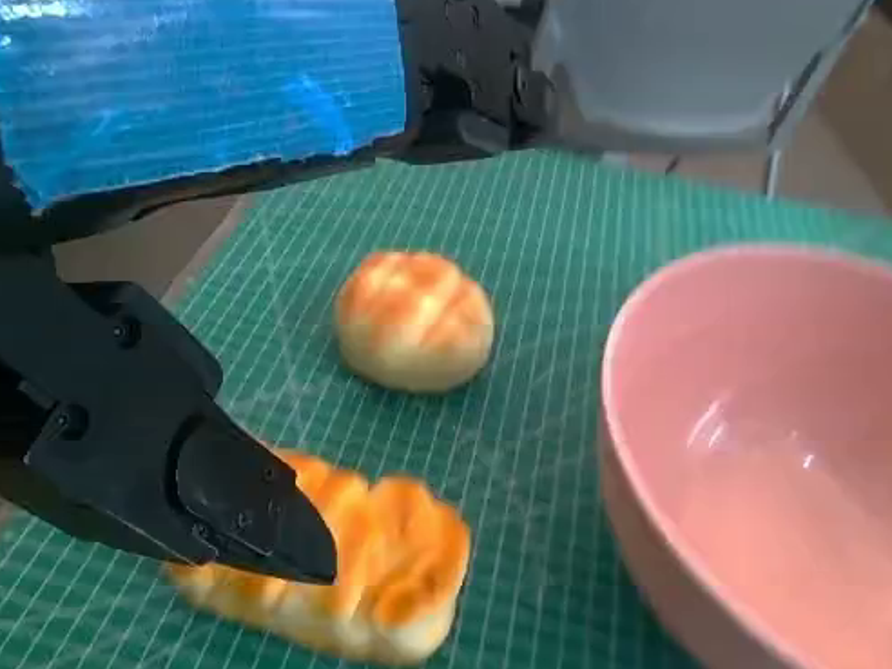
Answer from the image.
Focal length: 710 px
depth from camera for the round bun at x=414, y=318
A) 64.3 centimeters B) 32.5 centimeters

B) 32.5 centimeters

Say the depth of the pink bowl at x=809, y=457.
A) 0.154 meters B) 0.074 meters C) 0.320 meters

C) 0.320 meters

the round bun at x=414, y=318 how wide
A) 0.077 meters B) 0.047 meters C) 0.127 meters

A) 0.077 meters

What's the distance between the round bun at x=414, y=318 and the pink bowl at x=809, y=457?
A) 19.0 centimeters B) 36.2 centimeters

A) 19.0 centimeters

